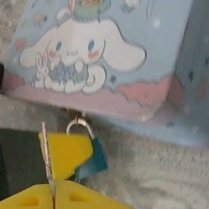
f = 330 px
Any idea how far the padlock at [92, 162] is from the spot at [144, 76]?
=> around 8.1 cm
camera to the padlock at [92, 162] distance pls
=> around 23.4 cm
Which object has the greater depth, the spot at [61, 151] or the spot at [19, 76]?
=> the spot at [19, 76]
Tell me how far into the scene the spot at [183, 99] sits, measured from the camera.
=> around 18.4 cm
How much distance lies between the spot at [79, 77] and the spot at [61, 151], point to point?
=> around 5.1 cm
Judge whether the spot at [79, 77] lies more than 40 cm away from the camera.
=> no
